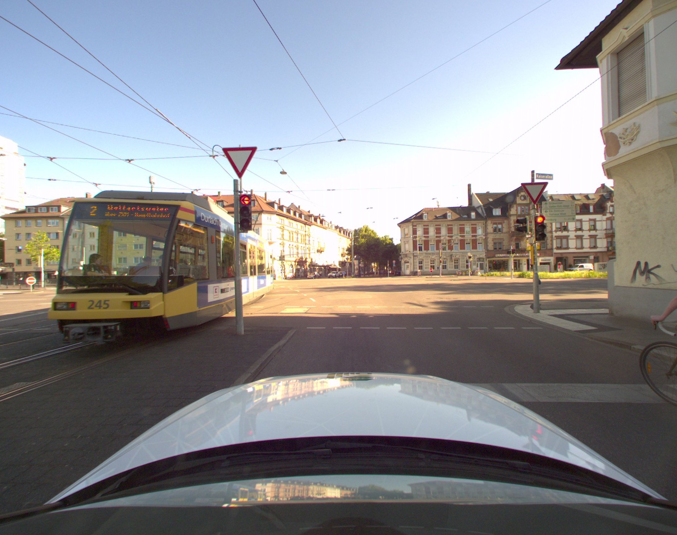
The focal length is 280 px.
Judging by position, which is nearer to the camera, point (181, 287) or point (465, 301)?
point (181, 287)

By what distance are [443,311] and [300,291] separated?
35.6 feet

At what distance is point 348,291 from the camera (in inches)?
688

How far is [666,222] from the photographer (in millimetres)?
6116

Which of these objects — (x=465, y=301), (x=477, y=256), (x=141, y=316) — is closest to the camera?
(x=141, y=316)

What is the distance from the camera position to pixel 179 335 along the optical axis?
6169mm

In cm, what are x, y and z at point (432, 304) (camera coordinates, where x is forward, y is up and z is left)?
(1118, -149, -388)

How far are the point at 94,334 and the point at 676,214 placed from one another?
11641 mm

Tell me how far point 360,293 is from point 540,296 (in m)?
9.15

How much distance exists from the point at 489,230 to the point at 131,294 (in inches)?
2474

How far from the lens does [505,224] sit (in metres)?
56.2

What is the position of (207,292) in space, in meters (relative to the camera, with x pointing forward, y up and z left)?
(6.63, -0.59, 3.09)

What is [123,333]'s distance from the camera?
5316mm

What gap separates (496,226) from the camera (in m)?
61.3

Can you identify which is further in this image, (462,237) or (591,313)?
(462,237)

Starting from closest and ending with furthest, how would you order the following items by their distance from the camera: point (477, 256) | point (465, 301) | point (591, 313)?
point (591, 313) < point (465, 301) < point (477, 256)

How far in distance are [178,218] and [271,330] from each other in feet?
10.3

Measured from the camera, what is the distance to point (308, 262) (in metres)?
75.3

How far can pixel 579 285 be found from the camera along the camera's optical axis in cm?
1902

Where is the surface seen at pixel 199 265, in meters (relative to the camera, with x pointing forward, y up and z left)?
(6.46, 0.05, 3.19)

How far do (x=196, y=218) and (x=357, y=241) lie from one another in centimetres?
6269

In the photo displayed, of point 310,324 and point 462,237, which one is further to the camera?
point 462,237

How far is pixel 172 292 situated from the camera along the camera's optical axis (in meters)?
5.45
